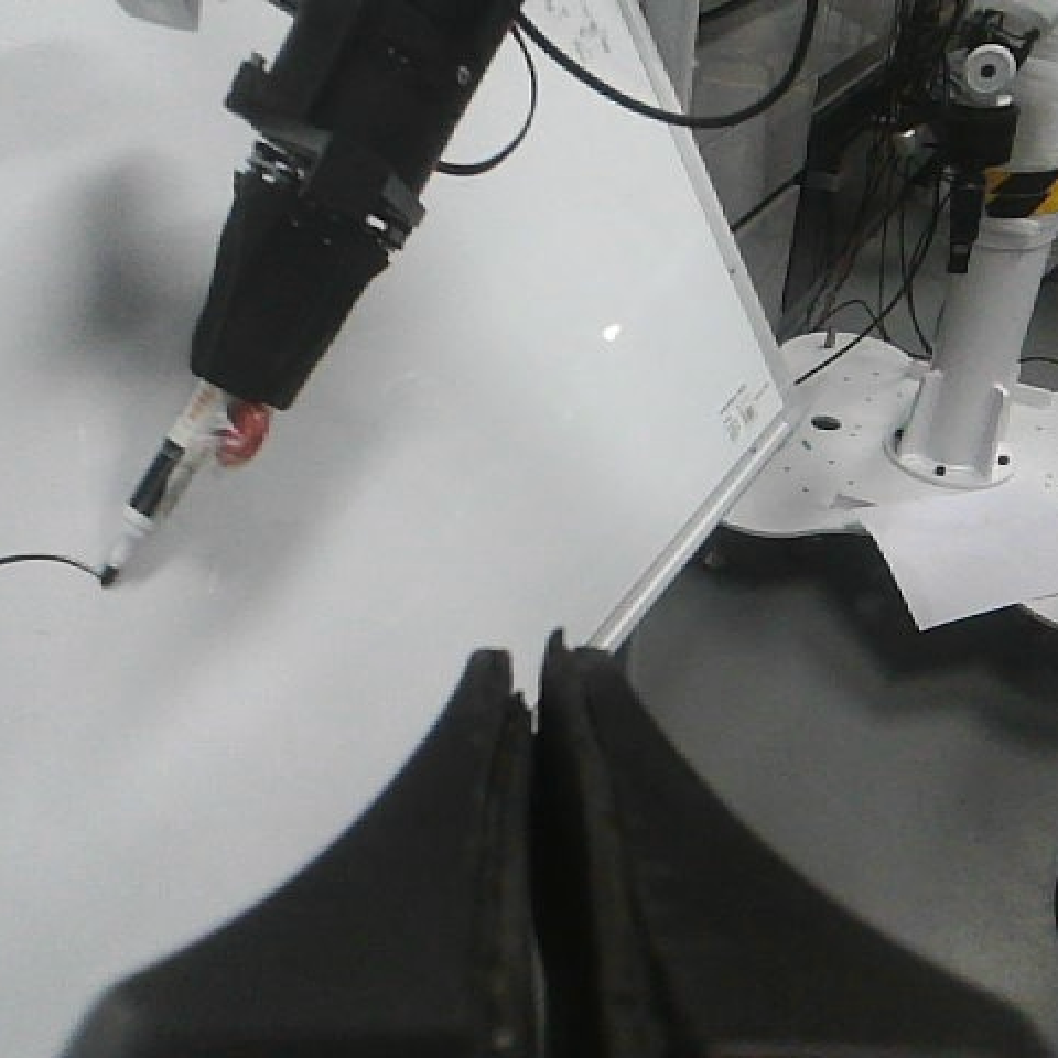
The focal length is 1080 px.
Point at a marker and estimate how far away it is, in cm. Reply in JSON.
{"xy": [188, 441], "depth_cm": 38.9}
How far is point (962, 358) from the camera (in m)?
1.879
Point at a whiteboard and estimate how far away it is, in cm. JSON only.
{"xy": [87, 770], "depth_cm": 38.3}
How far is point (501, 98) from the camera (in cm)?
60.3
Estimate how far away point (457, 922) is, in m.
0.064
